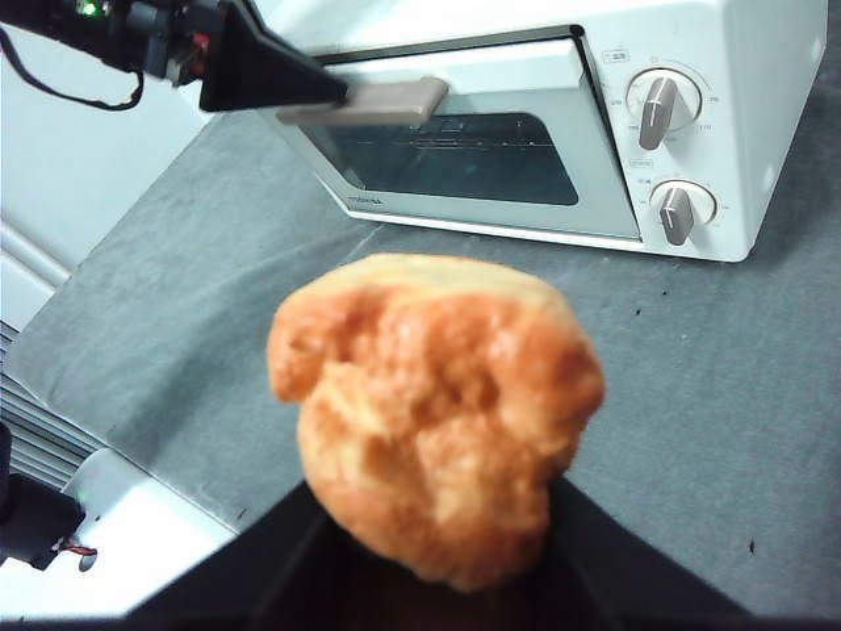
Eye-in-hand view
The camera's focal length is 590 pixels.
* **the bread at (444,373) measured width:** 1.9 inches.
